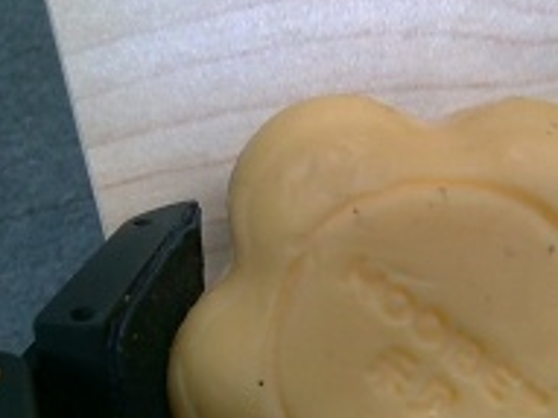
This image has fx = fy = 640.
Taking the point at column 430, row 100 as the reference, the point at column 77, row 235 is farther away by 703 millimeters.
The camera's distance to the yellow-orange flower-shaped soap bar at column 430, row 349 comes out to 60 millimeters.
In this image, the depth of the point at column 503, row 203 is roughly 58 millimeters.
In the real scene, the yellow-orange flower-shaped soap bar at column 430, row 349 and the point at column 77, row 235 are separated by 797 millimeters, point to point.
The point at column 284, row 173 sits 62 millimeters from the camera.
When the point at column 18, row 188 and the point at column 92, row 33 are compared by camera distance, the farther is the point at column 18, row 188.
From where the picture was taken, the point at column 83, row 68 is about 119 millimeters away.
